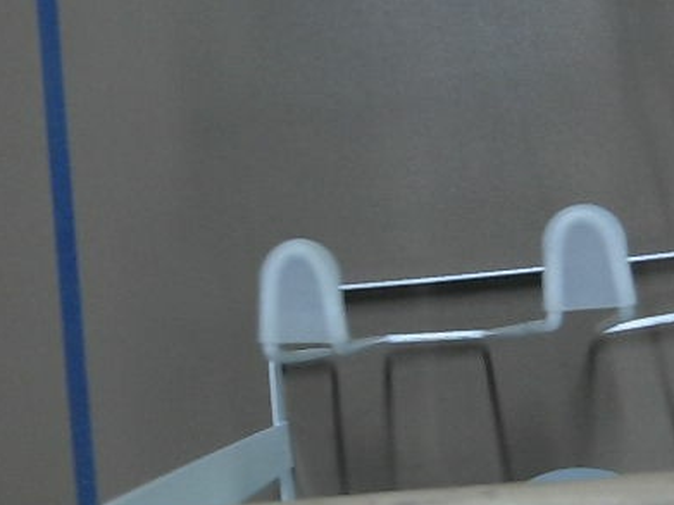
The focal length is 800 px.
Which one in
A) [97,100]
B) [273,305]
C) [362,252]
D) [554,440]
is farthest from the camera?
[97,100]

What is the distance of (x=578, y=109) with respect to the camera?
335 millimetres

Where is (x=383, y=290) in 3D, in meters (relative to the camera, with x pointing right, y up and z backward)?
(0.020, -0.016, -0.341)

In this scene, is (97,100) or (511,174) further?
(97,100)

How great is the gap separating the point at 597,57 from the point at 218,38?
0.546 feet

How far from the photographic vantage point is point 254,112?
361 mm

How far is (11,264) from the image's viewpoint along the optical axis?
14.80 inches

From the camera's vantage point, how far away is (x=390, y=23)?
0.35 m

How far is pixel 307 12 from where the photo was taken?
0.36 m

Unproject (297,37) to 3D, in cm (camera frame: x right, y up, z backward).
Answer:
(-1.7, 9.5, -36.1)

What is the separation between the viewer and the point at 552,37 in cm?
34.0

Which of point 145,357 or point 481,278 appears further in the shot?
point 145,357

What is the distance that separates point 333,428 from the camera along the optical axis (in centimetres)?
34.0

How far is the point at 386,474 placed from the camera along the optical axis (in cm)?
33.3

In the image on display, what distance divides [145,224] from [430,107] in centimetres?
13.6

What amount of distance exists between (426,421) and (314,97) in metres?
0.15

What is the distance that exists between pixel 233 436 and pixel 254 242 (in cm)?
8.6

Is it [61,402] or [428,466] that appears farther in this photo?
[61,402]

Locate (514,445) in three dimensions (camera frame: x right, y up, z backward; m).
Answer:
(0.074, -0.081, -0.325)

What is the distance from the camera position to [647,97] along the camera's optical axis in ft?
1.08

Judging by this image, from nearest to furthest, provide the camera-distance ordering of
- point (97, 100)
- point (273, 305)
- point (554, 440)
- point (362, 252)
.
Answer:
point (273, 305) → point (554, 440) → point (362, 252) → point (97, 100)

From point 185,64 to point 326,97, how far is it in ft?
0.22

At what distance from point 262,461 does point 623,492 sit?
0.17 metres
